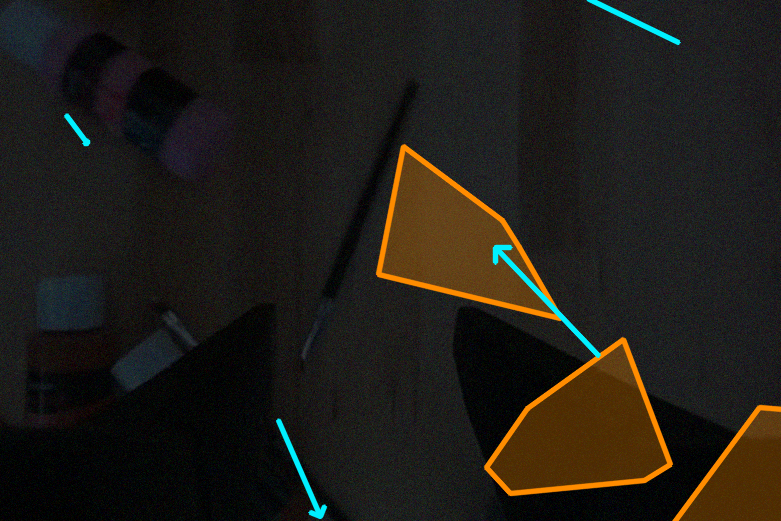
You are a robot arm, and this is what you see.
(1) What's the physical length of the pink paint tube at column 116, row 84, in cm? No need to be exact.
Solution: 11
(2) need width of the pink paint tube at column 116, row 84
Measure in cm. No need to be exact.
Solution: 3
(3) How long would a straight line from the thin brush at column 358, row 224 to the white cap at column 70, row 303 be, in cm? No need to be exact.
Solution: 13
